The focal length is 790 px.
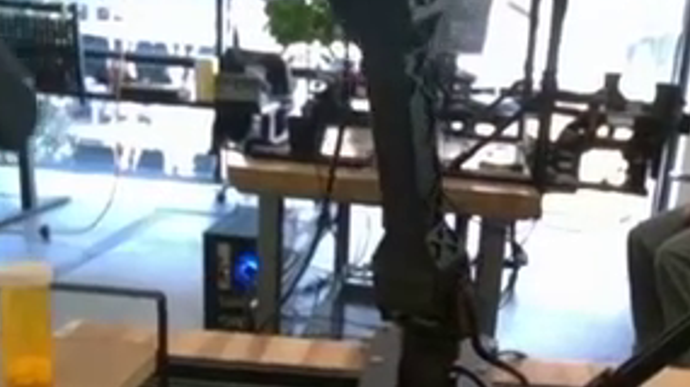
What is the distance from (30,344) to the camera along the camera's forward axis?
0.42 metres

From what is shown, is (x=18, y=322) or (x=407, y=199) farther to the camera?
(x=407, y=199)

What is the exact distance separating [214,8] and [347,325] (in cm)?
192.9

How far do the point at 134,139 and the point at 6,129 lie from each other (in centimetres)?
398.9

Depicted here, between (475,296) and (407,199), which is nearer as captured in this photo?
(407,199)

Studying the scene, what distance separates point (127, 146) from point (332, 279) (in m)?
1.62

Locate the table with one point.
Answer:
(499, 199)

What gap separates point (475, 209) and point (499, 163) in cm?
36.5

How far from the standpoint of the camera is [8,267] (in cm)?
41.5

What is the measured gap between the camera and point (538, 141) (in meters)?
2.20

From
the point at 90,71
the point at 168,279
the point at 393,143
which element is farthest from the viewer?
the point at 90,71

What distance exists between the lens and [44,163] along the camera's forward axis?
169.59 inches

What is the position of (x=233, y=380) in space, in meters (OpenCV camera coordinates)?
(-0.103, 0.178, 0.750)

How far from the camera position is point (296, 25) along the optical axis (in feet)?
7.39

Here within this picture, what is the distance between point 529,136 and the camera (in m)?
2.29

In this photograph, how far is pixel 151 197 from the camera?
439.6 cm

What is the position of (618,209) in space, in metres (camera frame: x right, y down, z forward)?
(0.833, 0.043, 2.306)

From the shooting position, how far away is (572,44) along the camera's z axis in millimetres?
4301
